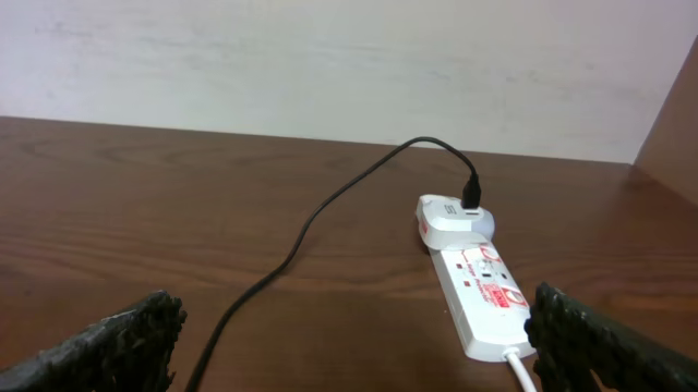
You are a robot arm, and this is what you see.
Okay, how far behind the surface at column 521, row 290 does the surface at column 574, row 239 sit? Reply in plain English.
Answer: Around 84 mm deeper.
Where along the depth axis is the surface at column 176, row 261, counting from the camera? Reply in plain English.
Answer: It's 341 mm away.
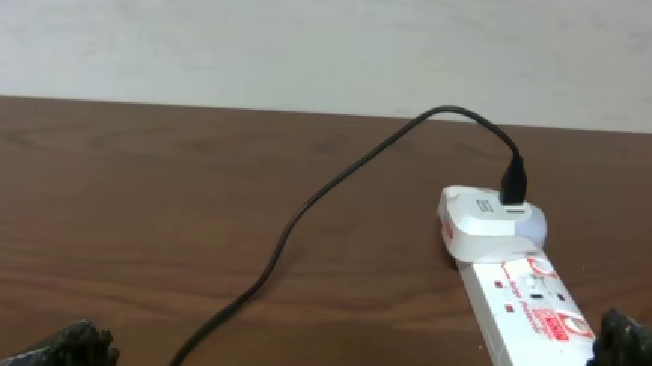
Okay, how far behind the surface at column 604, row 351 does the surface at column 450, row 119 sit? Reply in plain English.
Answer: Around 534 mm deeper.
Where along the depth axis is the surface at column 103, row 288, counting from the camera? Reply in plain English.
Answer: It's 342 mm away.
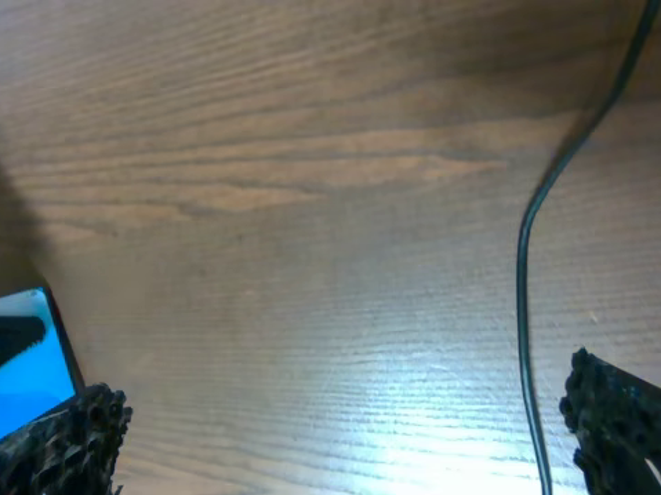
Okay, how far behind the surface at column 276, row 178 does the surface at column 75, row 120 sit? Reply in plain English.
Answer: Around 63 mm deeper.
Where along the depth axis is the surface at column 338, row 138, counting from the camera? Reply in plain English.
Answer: It's 260 mm away.
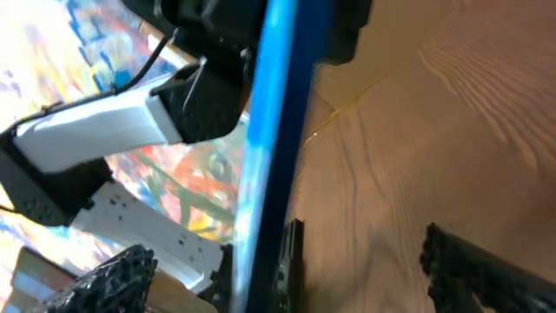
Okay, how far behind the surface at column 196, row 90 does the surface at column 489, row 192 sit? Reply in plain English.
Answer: Around 119 mm deeper.
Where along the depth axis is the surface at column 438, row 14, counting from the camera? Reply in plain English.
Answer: It's 683 mm away.
